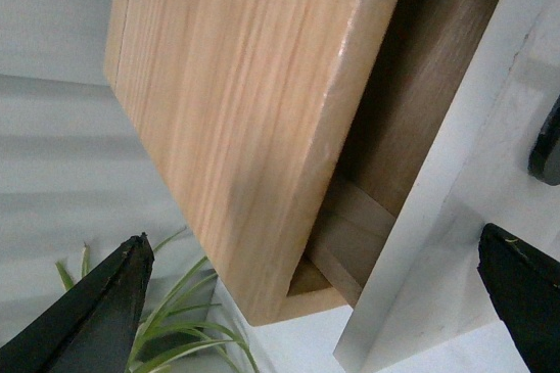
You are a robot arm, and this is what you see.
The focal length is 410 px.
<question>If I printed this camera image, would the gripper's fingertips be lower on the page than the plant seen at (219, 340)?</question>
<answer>no</answer>
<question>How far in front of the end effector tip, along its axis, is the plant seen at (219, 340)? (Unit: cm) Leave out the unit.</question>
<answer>22.4</answer>
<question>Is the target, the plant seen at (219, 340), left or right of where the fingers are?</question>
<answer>left</answer>
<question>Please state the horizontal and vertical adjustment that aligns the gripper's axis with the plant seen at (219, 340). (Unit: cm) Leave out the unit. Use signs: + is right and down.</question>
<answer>-6.4, 37.8</answer>
